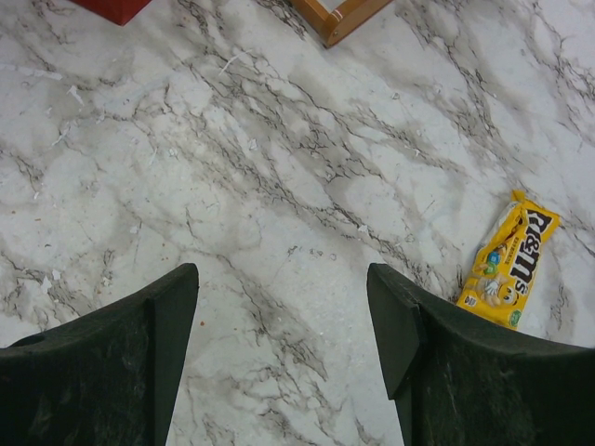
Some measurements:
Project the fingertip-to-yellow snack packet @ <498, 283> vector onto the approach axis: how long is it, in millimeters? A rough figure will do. 73 millimetres
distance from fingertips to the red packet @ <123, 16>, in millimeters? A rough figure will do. 303 millimetres
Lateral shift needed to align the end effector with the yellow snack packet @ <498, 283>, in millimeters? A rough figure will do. Right 176 millimetres
